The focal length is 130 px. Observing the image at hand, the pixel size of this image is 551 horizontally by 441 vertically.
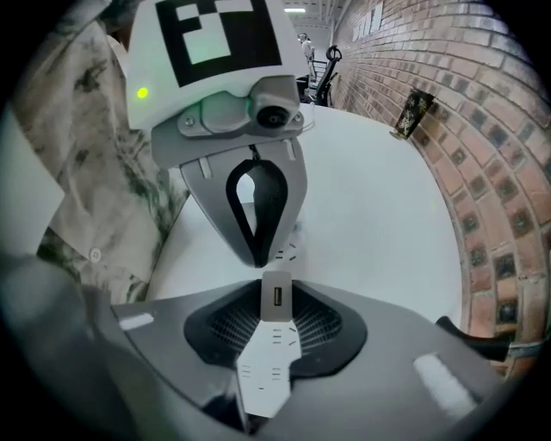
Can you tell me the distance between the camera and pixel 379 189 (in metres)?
0.206

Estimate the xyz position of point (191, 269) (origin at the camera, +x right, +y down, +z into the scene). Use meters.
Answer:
(-0.116, 0.070, 0.149)

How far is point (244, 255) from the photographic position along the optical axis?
117 millimetres

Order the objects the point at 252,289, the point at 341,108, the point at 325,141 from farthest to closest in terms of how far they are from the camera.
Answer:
1. the point at 341,108
2. the point at 325,141
3. the point at 252,289

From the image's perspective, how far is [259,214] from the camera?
13.6 cm

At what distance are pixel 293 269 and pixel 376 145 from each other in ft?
1.266

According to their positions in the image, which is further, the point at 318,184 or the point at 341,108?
the point at 341,108

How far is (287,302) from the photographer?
0.241 ft

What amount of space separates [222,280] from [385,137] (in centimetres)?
55.8

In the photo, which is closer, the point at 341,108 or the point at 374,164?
the point at 374,164

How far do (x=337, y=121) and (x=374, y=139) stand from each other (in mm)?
131

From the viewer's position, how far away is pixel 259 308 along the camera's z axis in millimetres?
75

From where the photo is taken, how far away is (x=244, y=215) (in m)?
0.113

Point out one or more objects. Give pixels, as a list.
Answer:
- small green light (140, 92)
- brick wall (482, 128)
- white power strip (266, 362)

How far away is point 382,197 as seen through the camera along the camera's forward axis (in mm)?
197

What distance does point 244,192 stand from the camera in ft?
0.661

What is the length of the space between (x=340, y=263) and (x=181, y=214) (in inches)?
9.92

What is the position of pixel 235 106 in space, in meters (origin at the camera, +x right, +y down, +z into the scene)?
(-0.030, -0.079, 0.074)
